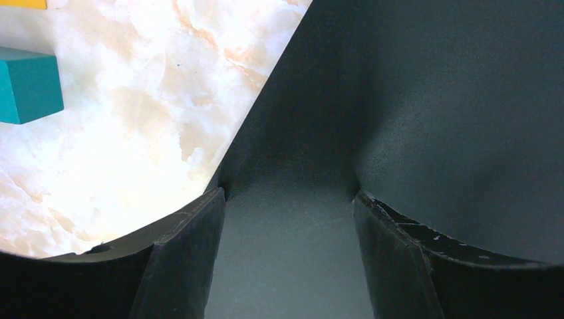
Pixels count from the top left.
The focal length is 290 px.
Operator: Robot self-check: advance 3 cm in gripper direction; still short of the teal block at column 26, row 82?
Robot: no
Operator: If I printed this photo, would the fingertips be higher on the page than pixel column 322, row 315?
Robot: yes
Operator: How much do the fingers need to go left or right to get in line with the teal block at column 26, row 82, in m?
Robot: left 0.104 m
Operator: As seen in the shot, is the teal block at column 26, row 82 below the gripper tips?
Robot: no
